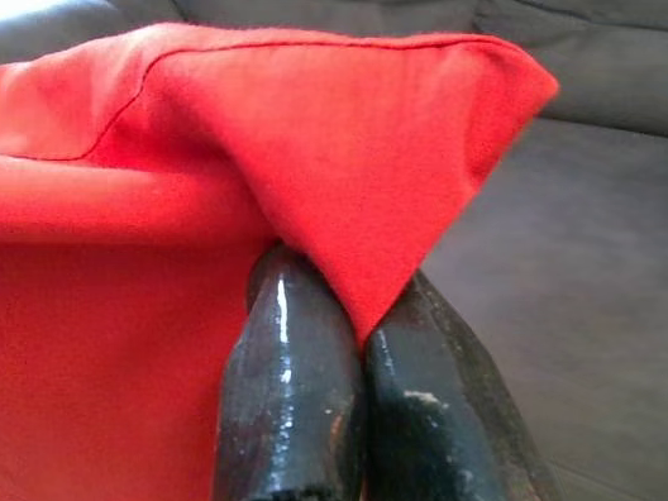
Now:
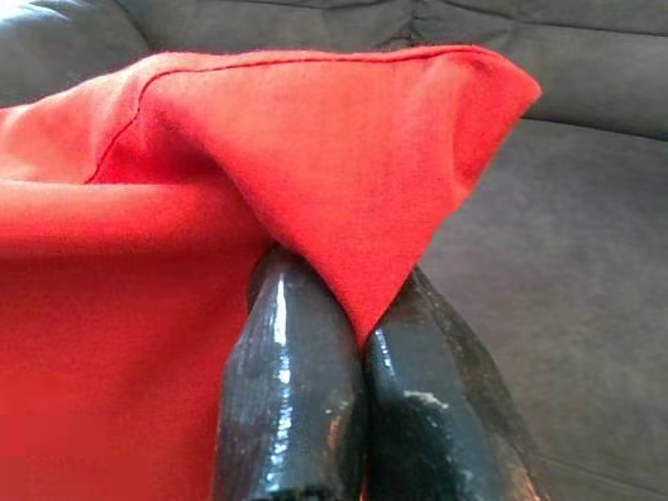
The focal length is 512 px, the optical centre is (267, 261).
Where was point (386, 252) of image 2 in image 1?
moved
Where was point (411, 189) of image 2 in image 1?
moved
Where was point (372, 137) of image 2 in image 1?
moved
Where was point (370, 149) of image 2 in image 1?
moved
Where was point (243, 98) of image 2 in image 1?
moved
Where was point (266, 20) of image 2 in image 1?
[320, 14]
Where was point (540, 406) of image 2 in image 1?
[630, 440]
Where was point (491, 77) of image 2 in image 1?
moved
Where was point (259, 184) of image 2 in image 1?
moved
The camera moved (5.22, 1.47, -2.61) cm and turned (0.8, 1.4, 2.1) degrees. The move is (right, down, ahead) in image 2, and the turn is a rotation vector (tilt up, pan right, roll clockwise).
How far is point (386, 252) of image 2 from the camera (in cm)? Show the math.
Same point in image 1: it moved, so can't triangulate
Depth by eye ≈ 6.4 cm
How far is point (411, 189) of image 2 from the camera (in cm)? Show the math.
Same point in image 1: it moved, so can't triangulate
Depth by eye ≈ 6.6 cm
